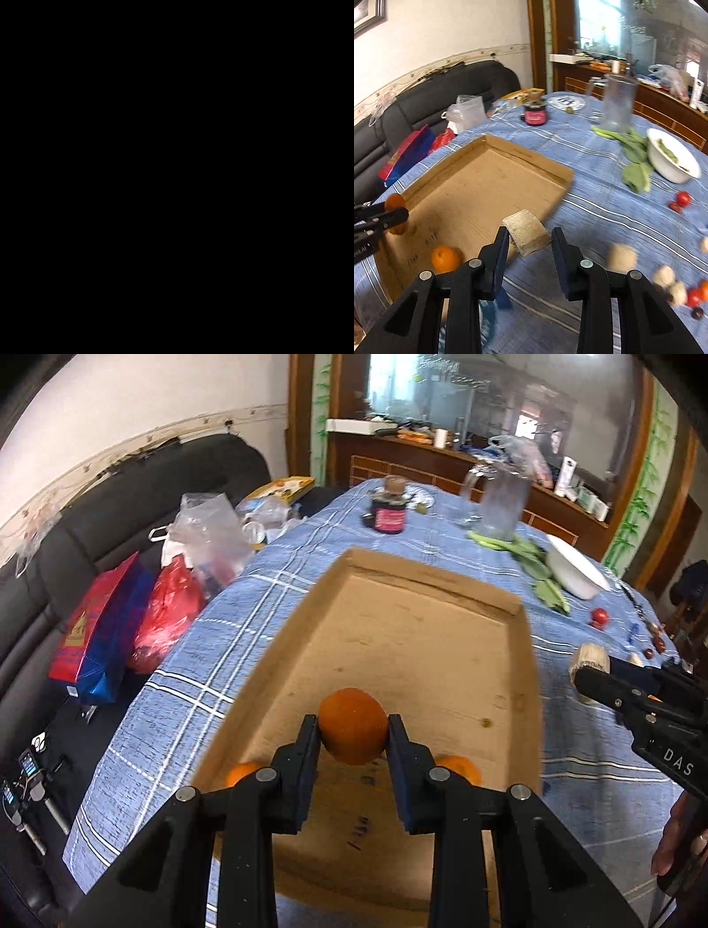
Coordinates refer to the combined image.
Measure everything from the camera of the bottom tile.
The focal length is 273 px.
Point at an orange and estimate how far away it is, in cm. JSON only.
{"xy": [353, 731], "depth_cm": 10.4}
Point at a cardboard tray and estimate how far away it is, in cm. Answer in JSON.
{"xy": [425, 637], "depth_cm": 25.3}
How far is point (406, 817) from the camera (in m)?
0.068
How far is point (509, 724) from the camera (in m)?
0.198
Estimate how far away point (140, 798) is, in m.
0.127
